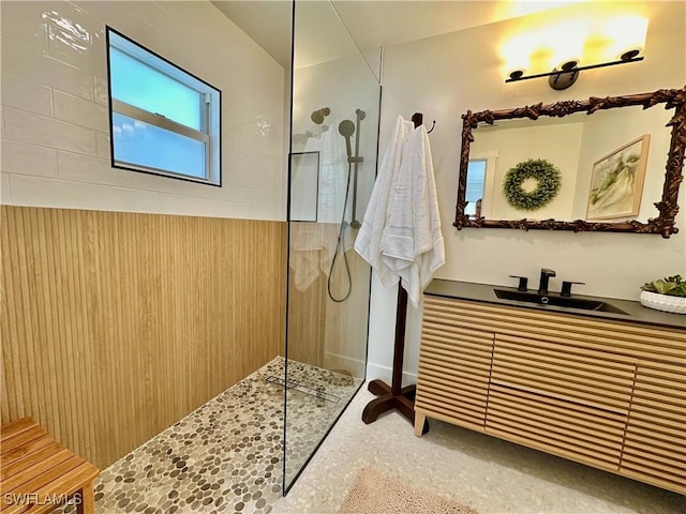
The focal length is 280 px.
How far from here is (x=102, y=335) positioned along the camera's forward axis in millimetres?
1330

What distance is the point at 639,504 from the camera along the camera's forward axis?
4.40 ft

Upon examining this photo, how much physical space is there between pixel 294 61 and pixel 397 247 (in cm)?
105

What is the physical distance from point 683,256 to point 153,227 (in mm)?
2804

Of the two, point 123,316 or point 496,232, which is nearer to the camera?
point 123,316

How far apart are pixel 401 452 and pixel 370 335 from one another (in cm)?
85

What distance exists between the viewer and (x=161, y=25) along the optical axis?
148 centimetres

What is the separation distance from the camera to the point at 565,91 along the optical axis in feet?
5.41

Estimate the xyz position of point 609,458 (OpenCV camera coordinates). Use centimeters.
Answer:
(125, 95, 133)

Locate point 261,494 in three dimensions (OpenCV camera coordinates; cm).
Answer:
(-38, 109, 130)

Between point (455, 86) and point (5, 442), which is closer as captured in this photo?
point (5, 442)

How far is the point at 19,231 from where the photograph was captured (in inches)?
41.5

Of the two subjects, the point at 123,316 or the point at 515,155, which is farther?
the point at 515,155

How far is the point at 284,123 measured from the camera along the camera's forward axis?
8.15ft

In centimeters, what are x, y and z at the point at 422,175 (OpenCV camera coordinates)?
(46, -47, 162)

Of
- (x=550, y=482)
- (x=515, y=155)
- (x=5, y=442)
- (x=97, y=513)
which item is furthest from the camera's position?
(x=515, y=155)

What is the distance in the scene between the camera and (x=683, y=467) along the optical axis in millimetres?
1229

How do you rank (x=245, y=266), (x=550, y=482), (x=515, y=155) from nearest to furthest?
(x=550, y=482) → (x=515, y=155) → (x=245, y=266)

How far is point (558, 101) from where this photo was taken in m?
1.66

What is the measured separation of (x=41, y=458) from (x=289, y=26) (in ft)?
8.27

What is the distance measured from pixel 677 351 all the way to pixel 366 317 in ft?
5.33

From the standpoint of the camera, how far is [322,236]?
162cm

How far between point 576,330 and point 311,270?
1301 millimetres
